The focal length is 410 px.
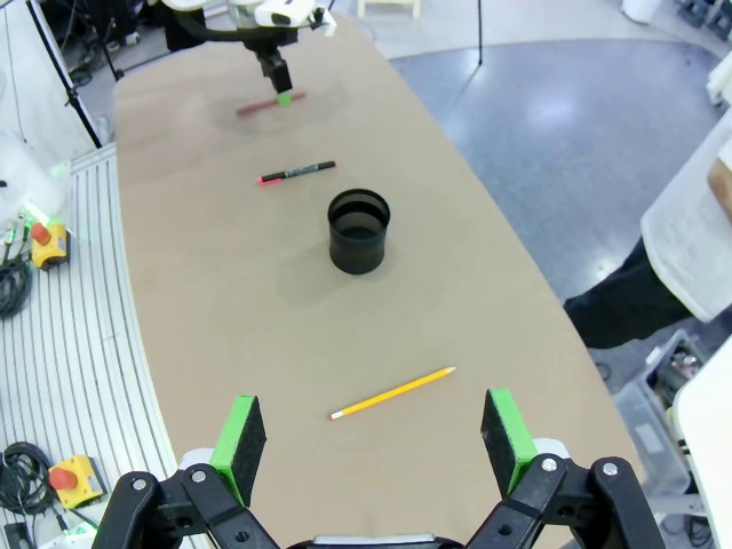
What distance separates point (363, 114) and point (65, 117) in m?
1.788

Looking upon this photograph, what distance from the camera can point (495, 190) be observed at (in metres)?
1.889

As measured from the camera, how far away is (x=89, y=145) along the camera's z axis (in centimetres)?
180.2

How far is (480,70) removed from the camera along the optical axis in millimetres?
2301

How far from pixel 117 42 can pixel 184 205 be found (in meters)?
2.668

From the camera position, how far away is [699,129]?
91.72 inches

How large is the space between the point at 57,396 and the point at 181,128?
1.897 feet

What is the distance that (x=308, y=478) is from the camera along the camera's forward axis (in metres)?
0.485

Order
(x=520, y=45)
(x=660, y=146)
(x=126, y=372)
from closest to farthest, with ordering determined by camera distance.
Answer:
(x=126, y=372) → (x=660, y=146) → (x=520, y=45)

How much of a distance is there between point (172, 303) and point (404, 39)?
2518mm

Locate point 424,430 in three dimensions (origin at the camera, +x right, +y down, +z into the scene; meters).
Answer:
(0.077, 0.189, 0.517)

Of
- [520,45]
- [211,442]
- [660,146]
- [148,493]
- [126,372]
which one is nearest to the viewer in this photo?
[148,493]

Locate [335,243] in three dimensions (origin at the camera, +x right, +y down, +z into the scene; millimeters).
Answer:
(-41, -57, 553)

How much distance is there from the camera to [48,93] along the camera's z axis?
4.588 feet

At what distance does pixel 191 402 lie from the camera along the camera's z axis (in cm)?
51.7

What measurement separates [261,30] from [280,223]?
31.7cm

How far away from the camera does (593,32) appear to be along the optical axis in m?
2.759

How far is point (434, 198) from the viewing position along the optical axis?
669 mm

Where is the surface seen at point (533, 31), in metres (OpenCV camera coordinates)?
(1.296, -1.968, 2.612)

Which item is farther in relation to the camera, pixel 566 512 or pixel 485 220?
pixel 485 220

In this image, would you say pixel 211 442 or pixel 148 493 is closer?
pixel 148 493

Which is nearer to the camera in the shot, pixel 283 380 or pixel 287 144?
pixel 283 380

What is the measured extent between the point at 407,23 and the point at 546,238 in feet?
6.046
